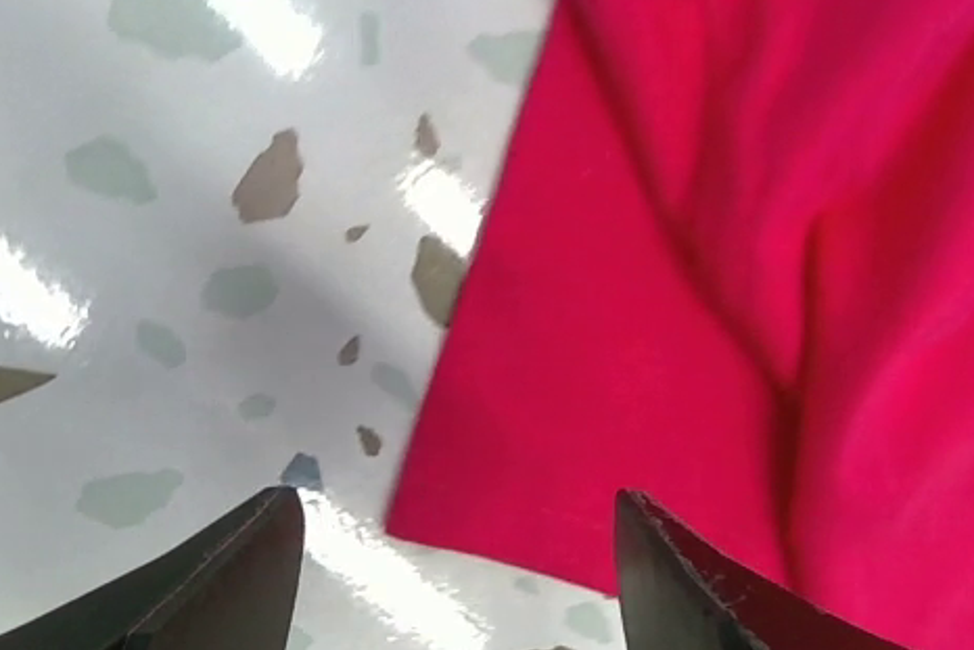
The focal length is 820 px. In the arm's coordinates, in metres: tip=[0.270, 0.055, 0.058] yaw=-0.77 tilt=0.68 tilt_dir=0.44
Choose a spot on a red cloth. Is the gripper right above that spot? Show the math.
Red cloth: pixel (809, 283)
Spot straight below the gripper: (408, 437)
Error right in the image: about 0.097 m
Error up in the image: about 0.037 m
Image right, in the arm's axes = (cos(yaw), sin(yaw)) = (cos(-0.77), sin(-0.77)) = (0.718, -0.696)
Image up, in the arm's axes = (-sin(yaw), cos(yaw)) = (0.696, 0.718)
Move = error right * image right + error up * image up = 0.097 * (0.718, -0.696) + 0.037 * (0.696, 0.718) = (0.095, -0.041) m
Goal = tip + move = (0.270, 0.055) + (0.095, -0.041) = (0.365, 0.014) m
Distance to move = sqrt(0.095^2 + (-0.041)^2) = 0.103 m
Lined up (within 0.02 m)? 0.103 >= 0.02, so no
